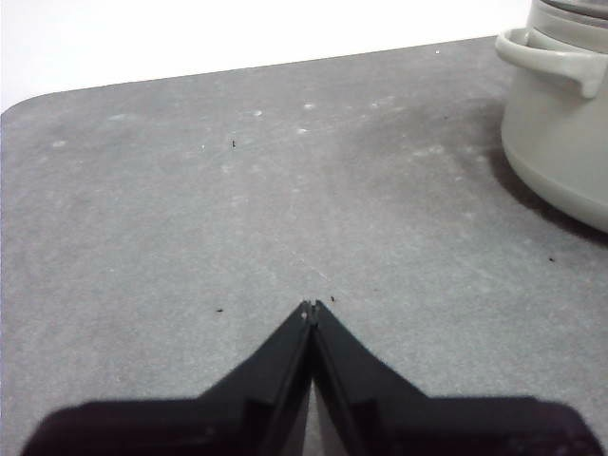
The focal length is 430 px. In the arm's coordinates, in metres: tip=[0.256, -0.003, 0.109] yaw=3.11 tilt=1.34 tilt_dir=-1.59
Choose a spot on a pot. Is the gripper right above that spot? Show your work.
Pot: at (562, 105)
Where the gripper would land: below the image
Gap right in the image ≈ 0.157 m
Gap up in the image ≈ 0.169 m
Image right, in the arm's axes = (cos(yaw), sin(yaw)) = (cos(3.11), sin(3.11)) = (-1.000, 0.032)
Image up, in the arm's axes = (-sin(yaw), cos(yaw)) = (-0.032, -1.000)
Move = gap right × image right + gap up × image up = 0.157 × (-1.000, 0.032) + 0.169 × (-0.032, -1.000) = (-0.162, -0.164) m
Target = tip + move = (0.256, -0.003) + (-0.162, -0.164) = (0.094, -0.167) m
Length of the move = √((-0.162)² + (-0.164)²) = 0.231 m
Lined up (within 0.02 m)? 0.231 ≥ 0.02, so no
